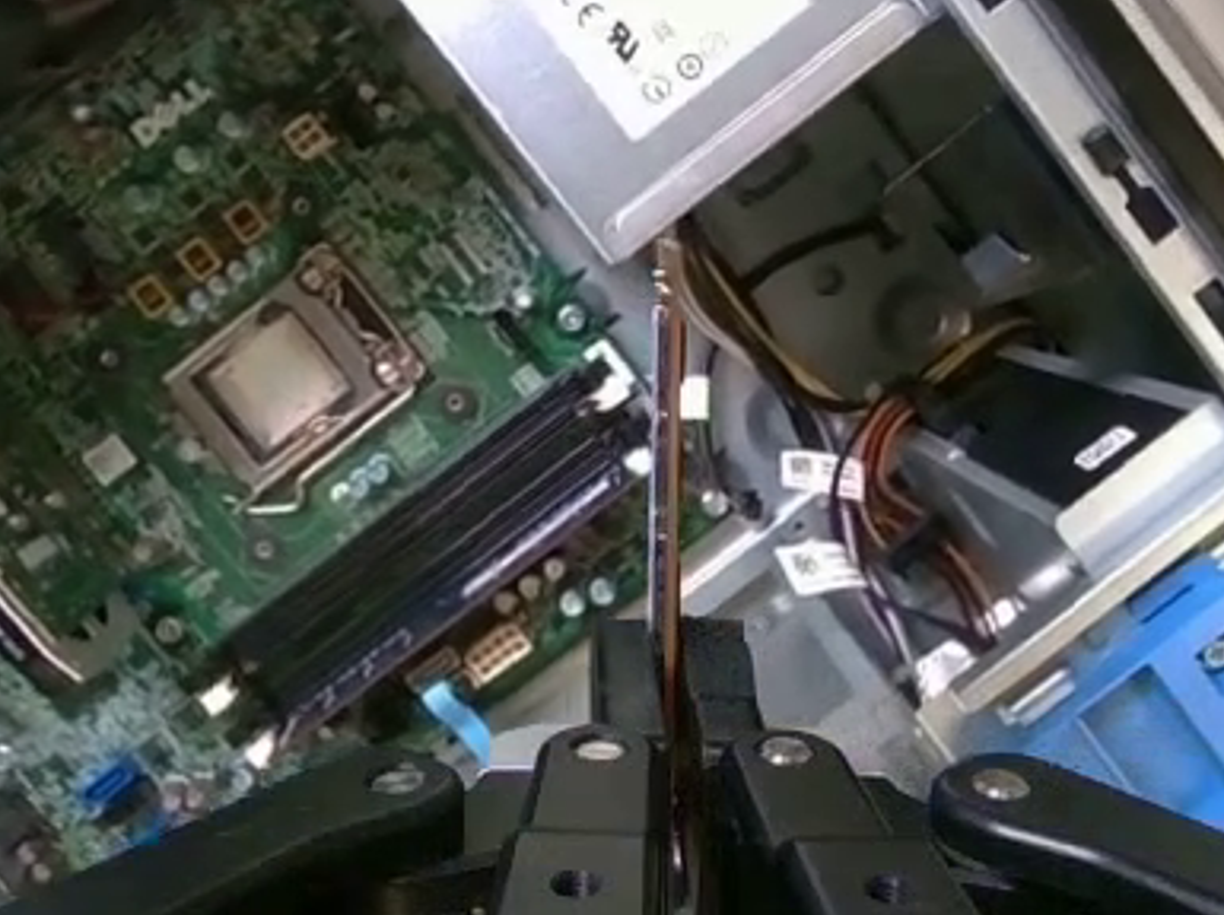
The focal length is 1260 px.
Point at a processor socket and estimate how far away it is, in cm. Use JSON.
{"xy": [316, 360], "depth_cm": 38.0}
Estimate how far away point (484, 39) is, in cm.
23.7
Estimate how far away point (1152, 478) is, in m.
0.246
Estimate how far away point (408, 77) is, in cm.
38.0
